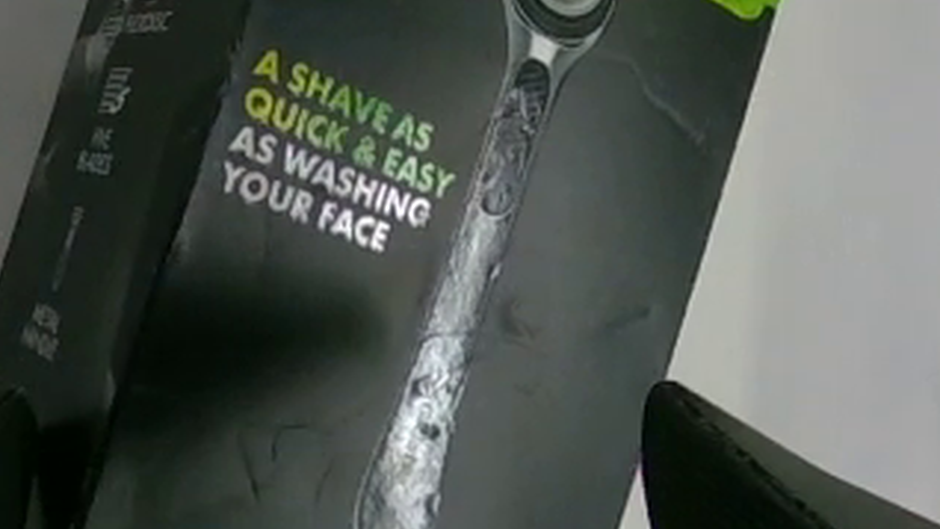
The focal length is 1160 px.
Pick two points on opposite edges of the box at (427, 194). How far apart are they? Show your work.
Physical size ≈ 10.6 cm
Opposite edges: (63, 83), (693, 276)
Size in the image = √((693 - 63)² + (276 - 83)²) = 659 px
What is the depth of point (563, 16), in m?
0.17
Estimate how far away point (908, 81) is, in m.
0.31
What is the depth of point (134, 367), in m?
0.14
